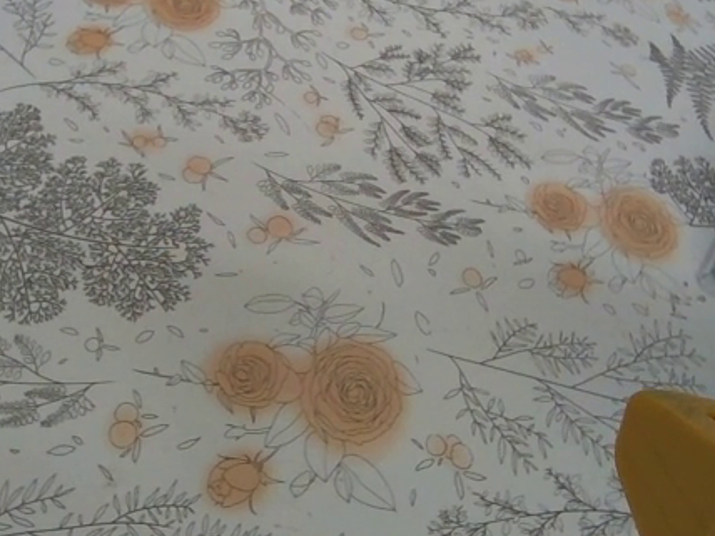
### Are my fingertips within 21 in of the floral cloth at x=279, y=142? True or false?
True.

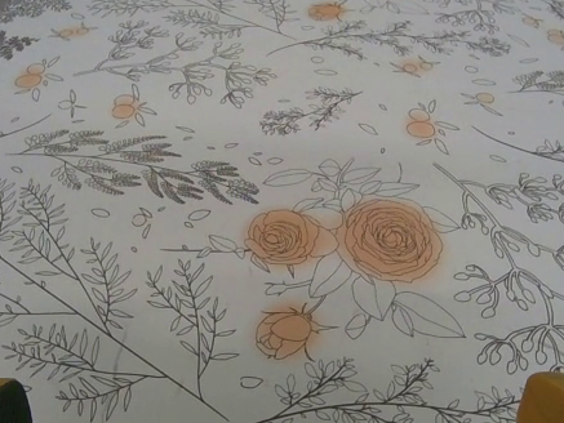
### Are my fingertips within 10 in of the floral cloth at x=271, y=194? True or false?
True.

